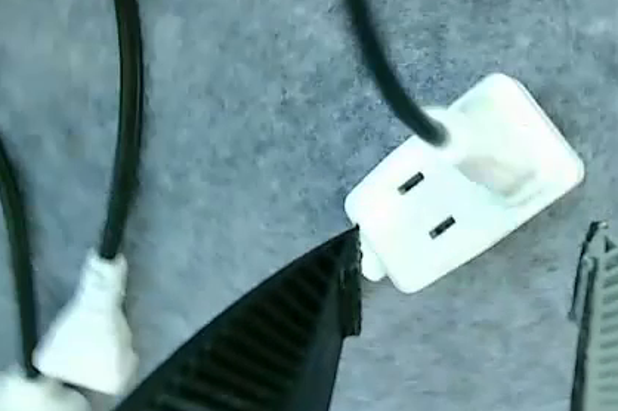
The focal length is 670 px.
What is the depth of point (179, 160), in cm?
16.6
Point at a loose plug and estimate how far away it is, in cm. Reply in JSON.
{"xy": [85, 334], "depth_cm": 17.4}
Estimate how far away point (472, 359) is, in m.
0.189
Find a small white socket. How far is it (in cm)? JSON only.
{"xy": [466, 187], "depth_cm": 15.6}
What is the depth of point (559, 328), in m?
0.184
